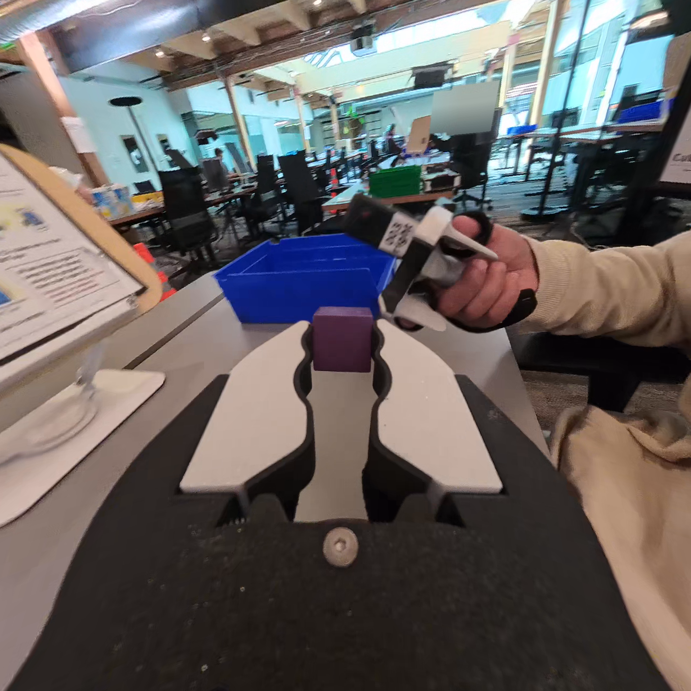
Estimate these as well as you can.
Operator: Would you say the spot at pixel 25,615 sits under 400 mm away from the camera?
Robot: Yes
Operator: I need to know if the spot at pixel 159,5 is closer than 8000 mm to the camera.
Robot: Yes
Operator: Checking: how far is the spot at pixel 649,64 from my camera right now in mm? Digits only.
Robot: 3916
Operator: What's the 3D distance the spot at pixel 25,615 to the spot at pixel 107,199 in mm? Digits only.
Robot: 2917
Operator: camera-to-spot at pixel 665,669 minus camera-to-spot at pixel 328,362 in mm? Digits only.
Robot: 70
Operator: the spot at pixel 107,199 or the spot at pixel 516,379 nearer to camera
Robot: spot at pixel 516,379
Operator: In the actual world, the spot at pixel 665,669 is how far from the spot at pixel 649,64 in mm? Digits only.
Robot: 6712
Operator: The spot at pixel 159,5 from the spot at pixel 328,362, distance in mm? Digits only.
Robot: 5591
